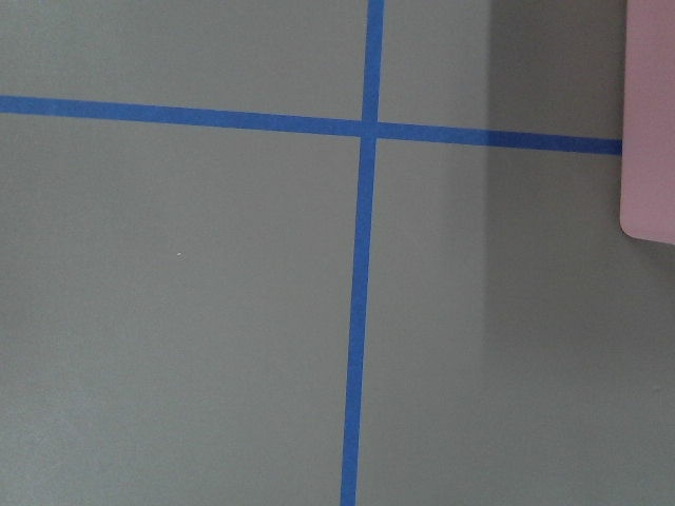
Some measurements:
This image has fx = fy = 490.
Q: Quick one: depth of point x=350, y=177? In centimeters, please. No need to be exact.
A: 30 cm from the camera.
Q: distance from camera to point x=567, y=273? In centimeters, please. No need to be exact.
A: Roughly 32 cm from the viewpoint.
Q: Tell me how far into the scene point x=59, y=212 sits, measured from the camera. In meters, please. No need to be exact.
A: Approximately 0.29 m.
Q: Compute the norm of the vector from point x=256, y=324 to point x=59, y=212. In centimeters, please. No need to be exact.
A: Roughly 13 cm in a straight line.
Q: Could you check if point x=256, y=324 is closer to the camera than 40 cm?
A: yes
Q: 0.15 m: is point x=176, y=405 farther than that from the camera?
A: yes
